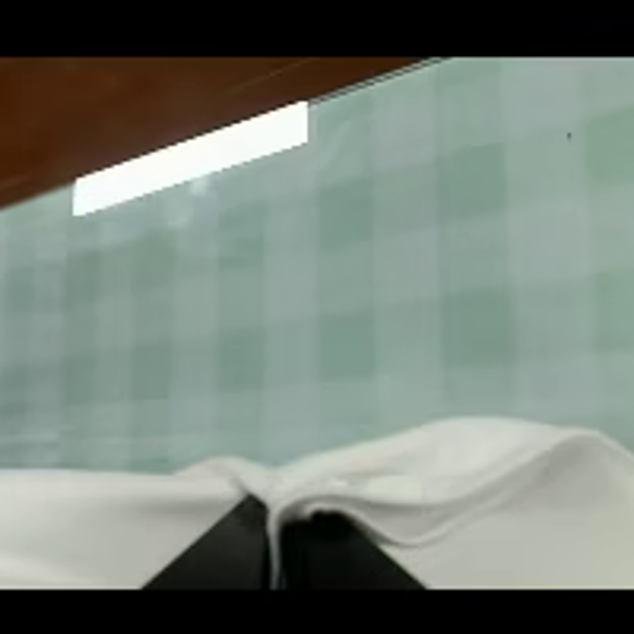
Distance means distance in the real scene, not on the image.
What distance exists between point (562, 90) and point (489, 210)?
72 mm

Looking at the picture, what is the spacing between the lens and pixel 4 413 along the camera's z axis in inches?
23.29

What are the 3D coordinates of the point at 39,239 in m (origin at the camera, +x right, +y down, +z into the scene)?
(-0.239, -0.067, 0.620)

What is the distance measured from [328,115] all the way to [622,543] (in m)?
0.31

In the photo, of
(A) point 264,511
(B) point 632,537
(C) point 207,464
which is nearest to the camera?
(A) point 264,511

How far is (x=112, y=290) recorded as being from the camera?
0.56 metres

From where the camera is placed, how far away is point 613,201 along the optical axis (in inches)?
14.91

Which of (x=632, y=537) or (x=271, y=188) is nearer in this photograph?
(x=632, y=537)

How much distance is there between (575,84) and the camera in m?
0.40

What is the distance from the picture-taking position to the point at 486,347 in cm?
39.3

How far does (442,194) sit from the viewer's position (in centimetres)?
42.8

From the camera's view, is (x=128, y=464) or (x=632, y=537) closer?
(x=632, y=537)

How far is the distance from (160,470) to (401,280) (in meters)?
0.21

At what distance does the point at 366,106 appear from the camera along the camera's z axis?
471mm

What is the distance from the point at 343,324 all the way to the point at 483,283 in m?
0.09

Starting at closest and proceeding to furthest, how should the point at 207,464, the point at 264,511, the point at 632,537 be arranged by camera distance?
the point at 264,511
the point at 632,537
the point at 207,464

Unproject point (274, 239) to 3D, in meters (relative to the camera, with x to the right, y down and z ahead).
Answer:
(-0.028, -0.051, 0.484)

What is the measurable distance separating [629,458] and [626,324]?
64mm

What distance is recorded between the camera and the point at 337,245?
45.7 cm

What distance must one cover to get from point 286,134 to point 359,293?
0.433 feet

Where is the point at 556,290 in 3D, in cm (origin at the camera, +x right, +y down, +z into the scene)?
(12.2, -1.3, 38.2)

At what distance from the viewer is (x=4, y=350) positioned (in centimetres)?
61.0
